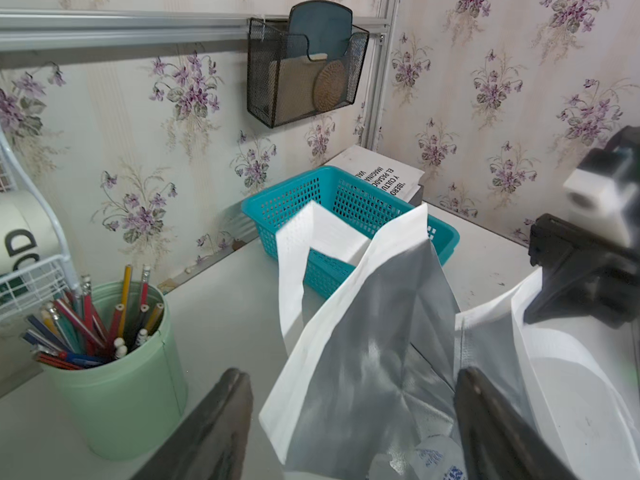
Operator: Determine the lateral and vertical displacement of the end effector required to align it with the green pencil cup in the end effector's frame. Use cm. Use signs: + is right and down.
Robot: [-22.3, 21.2]
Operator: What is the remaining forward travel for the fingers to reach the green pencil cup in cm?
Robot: 13.3
